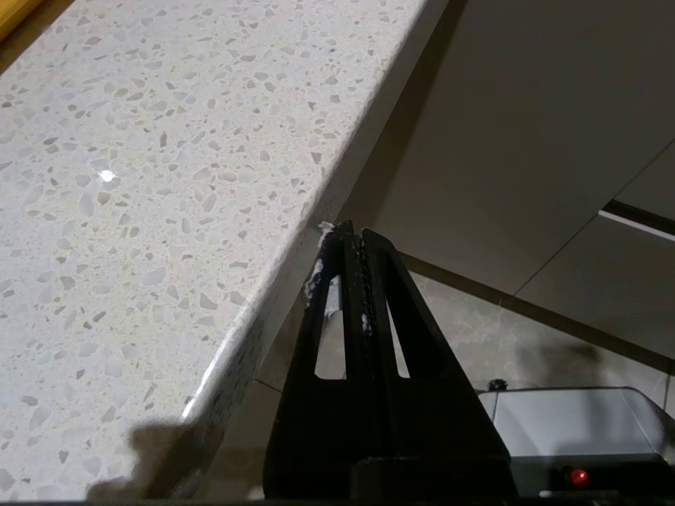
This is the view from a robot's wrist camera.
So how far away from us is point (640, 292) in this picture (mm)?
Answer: Approximately 752 mm.
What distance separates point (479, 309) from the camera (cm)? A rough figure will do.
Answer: Approximately 103 cm.
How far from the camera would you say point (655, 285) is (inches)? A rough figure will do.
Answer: Approximately 28 in.
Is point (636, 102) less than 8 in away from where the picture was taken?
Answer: No.
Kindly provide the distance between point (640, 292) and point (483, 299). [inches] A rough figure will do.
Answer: Approximately 13 in.
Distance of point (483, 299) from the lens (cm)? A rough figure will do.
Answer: Approximately 104 cm.
